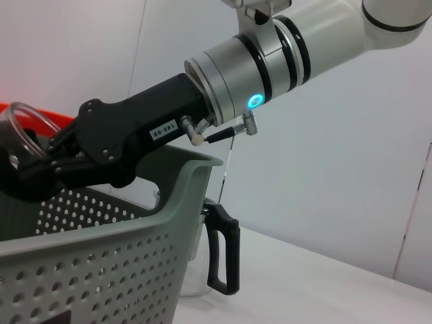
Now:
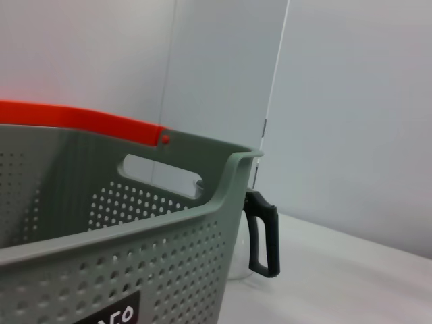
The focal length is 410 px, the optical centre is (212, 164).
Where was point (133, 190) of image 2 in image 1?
[85, 197]
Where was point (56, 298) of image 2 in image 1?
out of view
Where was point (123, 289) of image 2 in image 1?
[50, 309]
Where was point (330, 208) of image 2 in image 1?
[294, 225]
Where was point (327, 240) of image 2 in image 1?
[290, 257]
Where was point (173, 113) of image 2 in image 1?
hidden
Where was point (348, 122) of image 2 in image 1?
[315, 139]
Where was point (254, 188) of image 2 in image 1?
[219, 202]
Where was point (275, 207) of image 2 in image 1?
[236, 221]
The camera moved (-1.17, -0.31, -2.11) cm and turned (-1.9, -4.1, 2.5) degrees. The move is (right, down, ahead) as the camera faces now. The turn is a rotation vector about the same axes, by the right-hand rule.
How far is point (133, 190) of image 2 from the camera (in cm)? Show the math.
Same point in image 1: (85, 197)
Lens distortion: small
Corrected for the turn = (85, 197) rotated by (1.9, 4.1, -2.5) degrees = (118, 188)
Parallax in x = 118 - 133 = -15 px
Pixels from centre = 118 - 212 = -94 px
Depth = (focal length * move right - pixels from centre * move ahead) / parallax = (410 * (-1.17) - (-94) * (-2.11)) / (-15) = (-479.7 - 198.34) / (-15) = -678.04 / (-15) = 45.2 cm
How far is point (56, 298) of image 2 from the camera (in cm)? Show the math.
Same point in image 1: out of view, so can't triangulate
Depth by eye: about 18.9 cm
